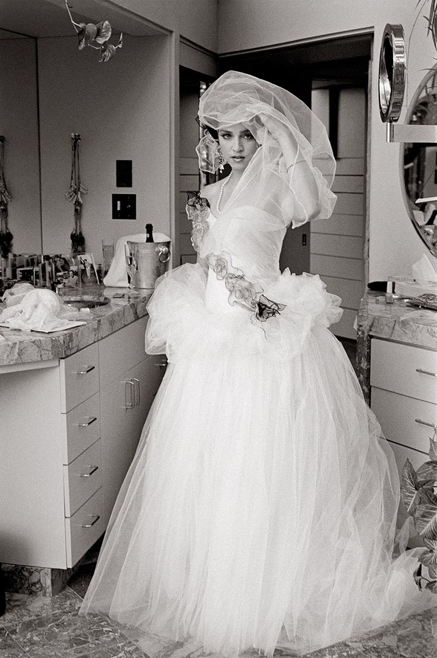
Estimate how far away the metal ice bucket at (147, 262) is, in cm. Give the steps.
Opposite edges: (146, 241), (146, 290)
True span ≈ 22.0 cm
Span in the image = 290 - 241 = 49 px
Focal length ≈ 790 px
Distance = focal length × true span / span in the image = 790 × 22.0 / 49 = 354.7 cm
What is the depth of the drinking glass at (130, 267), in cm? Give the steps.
Opposite edges: (128, 240), (133, 288)
True span ≈ 22.2 cm
Span in the image = √((133 - 128)² + (288 - 240)²) = 48 px
Distance = focal length × true span / span in the image = 790 × 22.2 / 48 = 365.4 cm
